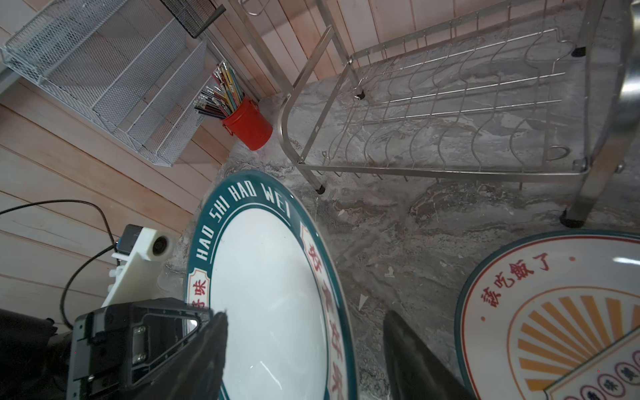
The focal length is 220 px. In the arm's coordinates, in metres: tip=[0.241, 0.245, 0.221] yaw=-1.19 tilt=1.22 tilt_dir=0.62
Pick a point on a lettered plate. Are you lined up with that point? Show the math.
Lettered plate: at (263, 274)
Going straight down, the gripper lands at: (323, 331)
Gap right in the image ≈ -0.059 m
Gap up in the image ≈ 0.044 m
Image right, in the arm's axes = (cos(yaw), sin(yaw)) = (cos(-1.19), sin(-1.19)) = (0.372, -0.928)
Image up, in the arm's axes = (-sin(yaw), cos(yaw)) = (0.928, 0.372)
Move = gap right × image right + gap up × image up = -0.059 × (0.372, -0.928) + 0.044 × (0.928, 0.372) = (0.019, 0.071) m
Target = tip + move = (0.241, 0.245) + (0.019, 0.071) = (0.260, 0.316) m
Length of the move = √(0.019² + 0.071²) = 0.073 m
Lined up (within 0.02 m)? 0.073 ≥ 0.02, so no
